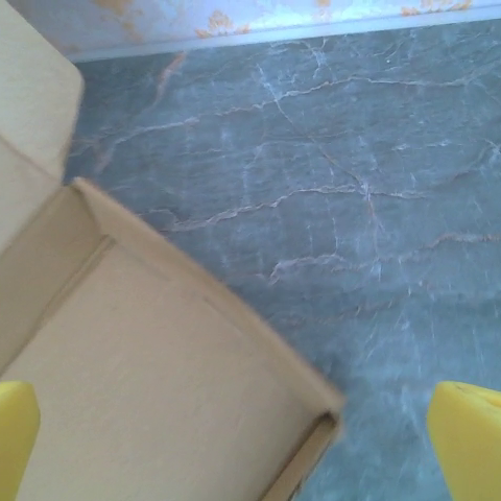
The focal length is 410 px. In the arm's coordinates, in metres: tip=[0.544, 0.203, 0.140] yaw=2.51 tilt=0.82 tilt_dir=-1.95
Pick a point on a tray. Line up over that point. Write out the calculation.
Tray: at (153, 386)
Going straight down, the gripper lands at: (291, 394)
Offset right in the picture: about -0.072 m
Offset up in the picture: about 0.003 m
Picture right, in the arm's axes = (cos(yaw), sin(yaw)) = (cos(2.51), sin(2.51)) = (-0.807, 0.590)
Picture up, in the arm's axes = (-sin(yaw), cos(yaw)) = (-0.590, -0.807)
Move = offset right * picture right + offset up * picture up = -0.072 * (-0.807, 0.590) + 0.003 * (-0.590, -0.807) = (0.056, -0.045) m
New position = tip + move = (0.544, 0.203) + (0.056, -0.045) = (0.600, 0.158) m
Length of the move = sqrt(0.056^2 + (-0.045)^2) = 0.072 m
Lined up before the move (within 0.02 m)? 0.072 >= 0.02, so no
